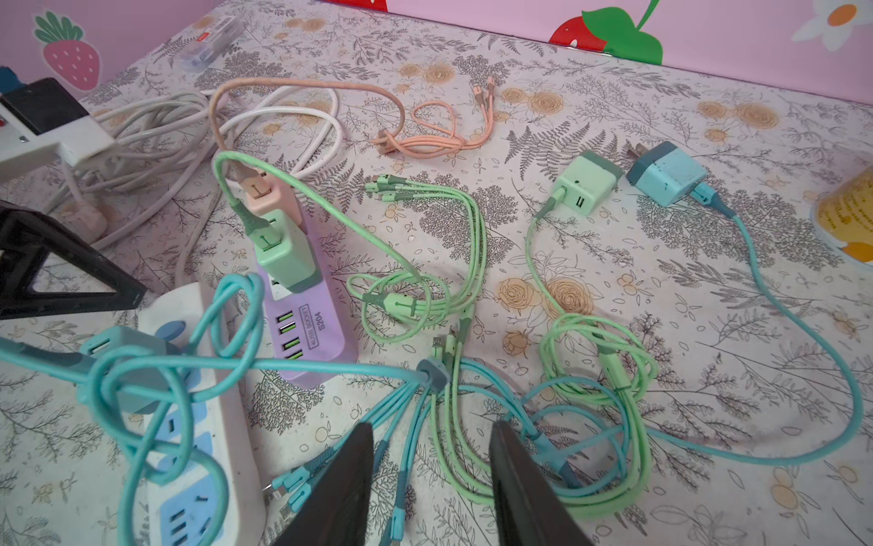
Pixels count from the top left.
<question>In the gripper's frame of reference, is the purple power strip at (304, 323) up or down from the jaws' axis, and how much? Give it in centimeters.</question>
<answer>Shift 5.0 centimeters down.</answer>
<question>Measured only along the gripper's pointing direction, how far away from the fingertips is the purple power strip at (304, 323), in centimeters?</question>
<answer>12.4 centimeters along the approach axis.</answer>
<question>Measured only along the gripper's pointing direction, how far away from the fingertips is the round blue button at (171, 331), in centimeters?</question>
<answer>12.7 centimeters along the approach axis.</answer>
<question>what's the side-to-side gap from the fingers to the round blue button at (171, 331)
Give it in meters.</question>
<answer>It comes to 0.195 meters left.</answer>
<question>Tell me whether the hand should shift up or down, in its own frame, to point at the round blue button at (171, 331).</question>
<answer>Move down.</answer>
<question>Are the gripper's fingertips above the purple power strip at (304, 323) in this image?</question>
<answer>No.</answer>
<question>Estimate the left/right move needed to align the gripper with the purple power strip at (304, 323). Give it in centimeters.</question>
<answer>9.1 centimeters left, approximately.</answer>
